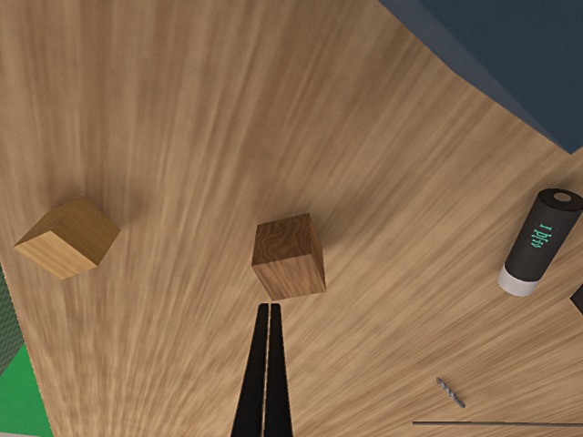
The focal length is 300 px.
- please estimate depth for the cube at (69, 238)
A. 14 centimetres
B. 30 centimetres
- A
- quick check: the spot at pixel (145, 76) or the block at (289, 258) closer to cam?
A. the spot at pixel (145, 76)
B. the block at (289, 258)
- A
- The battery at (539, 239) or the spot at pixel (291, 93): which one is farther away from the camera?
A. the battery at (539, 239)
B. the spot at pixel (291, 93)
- A
